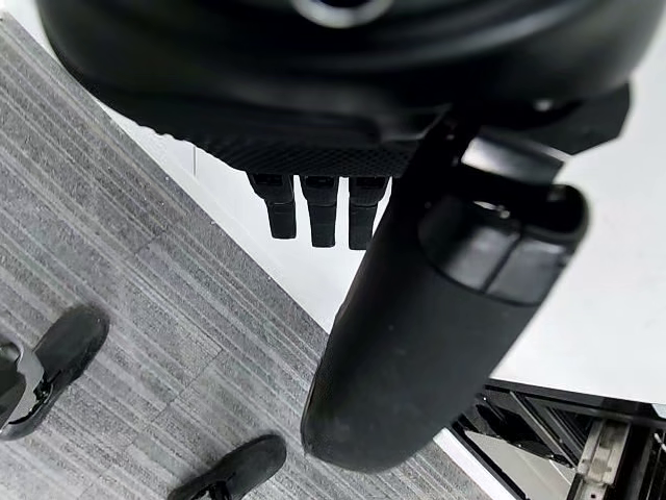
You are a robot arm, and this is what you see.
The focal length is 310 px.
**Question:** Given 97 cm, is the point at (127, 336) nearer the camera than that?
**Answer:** Yes.

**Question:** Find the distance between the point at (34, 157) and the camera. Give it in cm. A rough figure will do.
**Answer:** Approximately 48 cm.

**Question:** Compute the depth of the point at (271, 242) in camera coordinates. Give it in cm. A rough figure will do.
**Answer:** Approximately 47 cm.

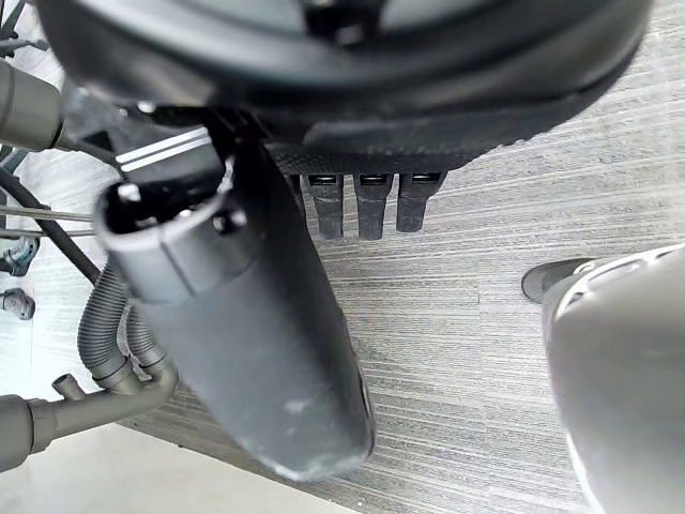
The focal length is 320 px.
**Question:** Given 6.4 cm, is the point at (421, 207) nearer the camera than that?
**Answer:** No.

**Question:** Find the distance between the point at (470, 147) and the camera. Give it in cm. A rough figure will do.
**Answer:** Approximately 6 cm.

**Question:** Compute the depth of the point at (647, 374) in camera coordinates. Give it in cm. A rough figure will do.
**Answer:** Approximately 17 cm.

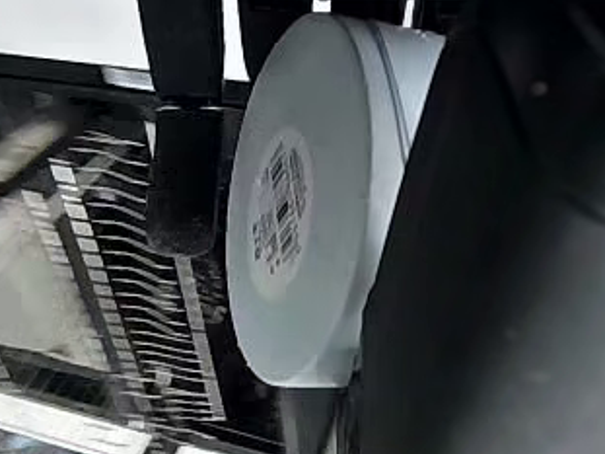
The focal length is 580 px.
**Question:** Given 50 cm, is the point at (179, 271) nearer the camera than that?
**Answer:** No.

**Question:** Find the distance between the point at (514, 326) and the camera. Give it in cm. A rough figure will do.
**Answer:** Approximately 5 cm.

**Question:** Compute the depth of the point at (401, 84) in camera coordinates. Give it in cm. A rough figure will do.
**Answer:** Approximately 9 cm.

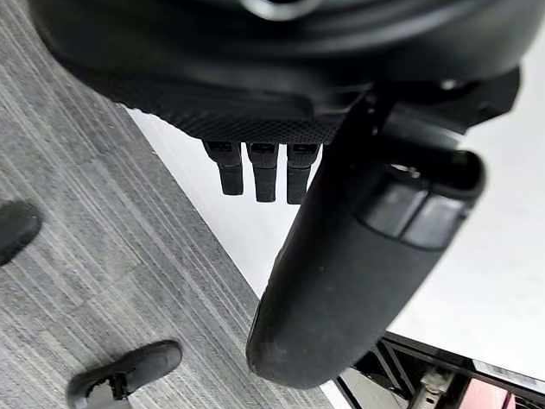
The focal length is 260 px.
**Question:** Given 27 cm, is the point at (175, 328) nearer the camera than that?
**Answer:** No.

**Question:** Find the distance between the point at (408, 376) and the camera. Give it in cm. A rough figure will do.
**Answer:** Approximately 31 cm.

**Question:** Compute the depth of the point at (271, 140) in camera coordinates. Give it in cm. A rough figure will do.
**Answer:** Approximately 8 cm.

